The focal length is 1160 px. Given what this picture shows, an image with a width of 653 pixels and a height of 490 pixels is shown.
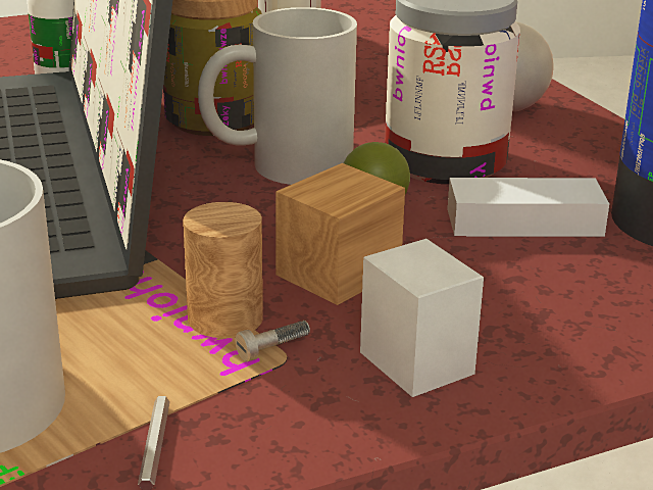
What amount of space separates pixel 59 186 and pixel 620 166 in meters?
0.341

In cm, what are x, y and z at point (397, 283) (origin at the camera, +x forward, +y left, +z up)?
(53.0, -3.2, -1.8)

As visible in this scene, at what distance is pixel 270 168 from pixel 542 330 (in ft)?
0.762

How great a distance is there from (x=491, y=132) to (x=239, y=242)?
24.0 centimetres

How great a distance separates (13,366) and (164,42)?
17.8cm

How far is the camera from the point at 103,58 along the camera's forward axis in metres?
0.716

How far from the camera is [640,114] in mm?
664

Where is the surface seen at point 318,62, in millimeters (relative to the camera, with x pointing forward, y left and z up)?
(711, 5, 112)

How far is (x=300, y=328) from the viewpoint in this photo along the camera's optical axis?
0.576m

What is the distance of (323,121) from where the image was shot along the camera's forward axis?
0.731m

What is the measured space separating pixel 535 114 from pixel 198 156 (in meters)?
0.258

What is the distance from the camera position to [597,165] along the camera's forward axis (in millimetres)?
784

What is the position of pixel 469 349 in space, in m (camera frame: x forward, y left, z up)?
(0.552, -0.068, -0.050)

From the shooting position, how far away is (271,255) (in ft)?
2.181

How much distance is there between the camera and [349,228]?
60.2 cm

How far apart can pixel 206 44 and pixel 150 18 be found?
0.701 feet

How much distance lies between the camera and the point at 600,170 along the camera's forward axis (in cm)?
77.7

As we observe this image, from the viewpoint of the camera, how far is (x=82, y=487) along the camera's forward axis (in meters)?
0.484
